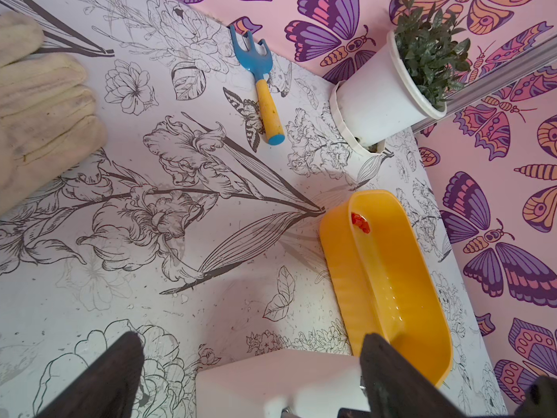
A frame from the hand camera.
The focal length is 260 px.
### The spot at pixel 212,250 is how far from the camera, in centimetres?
I'd say 28.2 centimetres.

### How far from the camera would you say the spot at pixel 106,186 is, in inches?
About 9.1 inches from the camera.

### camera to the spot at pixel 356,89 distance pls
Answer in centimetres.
About 49.9 centimetres.

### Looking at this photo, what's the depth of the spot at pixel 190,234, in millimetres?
The spot at pixel 190,234 sits about 271 millimetres away.

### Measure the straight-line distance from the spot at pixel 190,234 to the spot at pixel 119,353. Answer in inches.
Around 7.8 inches.

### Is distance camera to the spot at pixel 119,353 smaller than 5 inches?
Yes.

